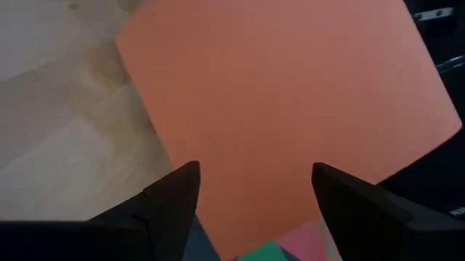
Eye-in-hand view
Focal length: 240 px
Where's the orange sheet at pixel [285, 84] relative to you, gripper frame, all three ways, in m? 0.026 metres to the right, then 0.031 metres up, then 0.073 metres forward
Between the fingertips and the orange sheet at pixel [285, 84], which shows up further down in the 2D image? the fingertips
